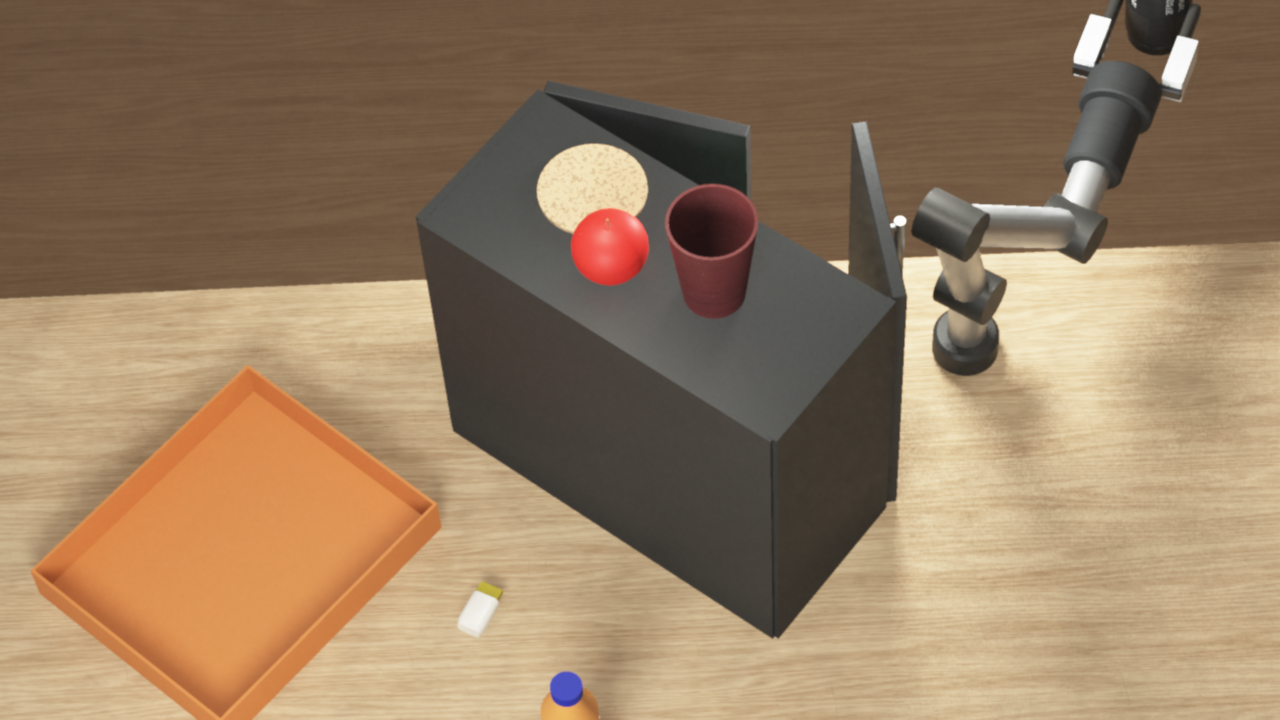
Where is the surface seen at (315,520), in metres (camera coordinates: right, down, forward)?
(-0.326, 0.161, 3.206)

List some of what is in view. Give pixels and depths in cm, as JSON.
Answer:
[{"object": "jar", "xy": [1155, 24], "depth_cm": 328.6}, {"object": "plug", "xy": [480, 609], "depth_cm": 312.8}]

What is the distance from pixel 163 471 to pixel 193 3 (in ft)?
5.570

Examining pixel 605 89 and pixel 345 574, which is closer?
pixel 345 574

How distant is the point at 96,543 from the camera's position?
320.2 cm

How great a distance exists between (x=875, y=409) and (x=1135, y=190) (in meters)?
1.643

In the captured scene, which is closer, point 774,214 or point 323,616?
point 323,616

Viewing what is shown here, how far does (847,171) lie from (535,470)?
1.487 metres

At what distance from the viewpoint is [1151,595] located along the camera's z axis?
312.5 cm

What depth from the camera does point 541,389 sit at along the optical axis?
3041mm

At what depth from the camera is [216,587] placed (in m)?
3.170

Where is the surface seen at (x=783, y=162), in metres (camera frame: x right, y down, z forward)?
(0.206, -0.284, 4.588)

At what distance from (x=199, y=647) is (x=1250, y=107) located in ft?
6.816

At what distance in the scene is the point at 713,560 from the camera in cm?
307.1

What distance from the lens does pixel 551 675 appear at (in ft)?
10.187

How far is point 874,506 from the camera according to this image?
10.348 ft

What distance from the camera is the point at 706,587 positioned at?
313.0 centimetres
